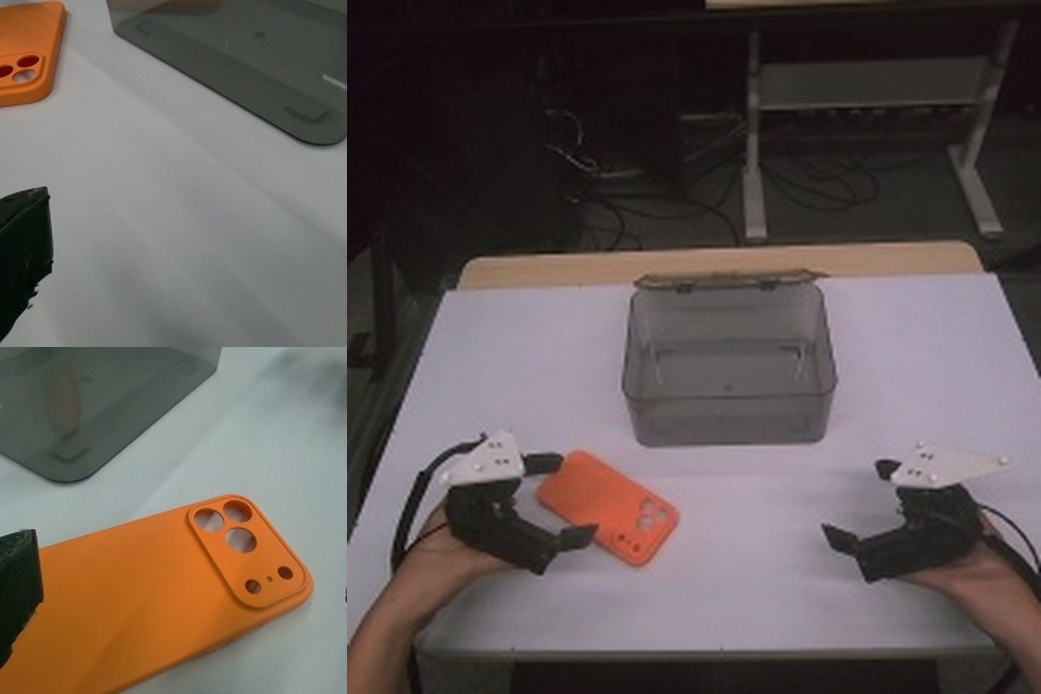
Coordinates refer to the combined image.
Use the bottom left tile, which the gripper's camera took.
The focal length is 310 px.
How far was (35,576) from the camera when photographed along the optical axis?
0.279 ft

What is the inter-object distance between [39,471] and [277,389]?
9.22 inches

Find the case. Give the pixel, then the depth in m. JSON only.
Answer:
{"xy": [164, 593], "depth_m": 0.146}

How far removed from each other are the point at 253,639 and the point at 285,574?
0.121 ft

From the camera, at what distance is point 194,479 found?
0.21 meters

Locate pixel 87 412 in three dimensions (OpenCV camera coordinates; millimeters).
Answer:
(-68, -85, 246)

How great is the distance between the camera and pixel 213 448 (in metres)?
0.24

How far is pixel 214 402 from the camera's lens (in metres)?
0.28

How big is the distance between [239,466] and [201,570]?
10.2 centimetres

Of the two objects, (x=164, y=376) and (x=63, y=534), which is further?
(x=164, y=376)

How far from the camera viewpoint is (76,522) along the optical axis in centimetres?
18.0

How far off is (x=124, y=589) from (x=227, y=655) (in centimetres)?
5.6

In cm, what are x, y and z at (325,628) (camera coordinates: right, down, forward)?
(7.6, 5.4, 15.8)

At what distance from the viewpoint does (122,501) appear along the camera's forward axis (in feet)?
0.64

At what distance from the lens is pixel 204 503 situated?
0.18 meters

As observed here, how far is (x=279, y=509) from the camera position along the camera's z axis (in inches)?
8.08

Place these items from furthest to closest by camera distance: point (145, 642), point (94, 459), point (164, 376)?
point (164, 376) → point (94, 459) → point (145, 642)

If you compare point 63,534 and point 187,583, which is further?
point 63,534
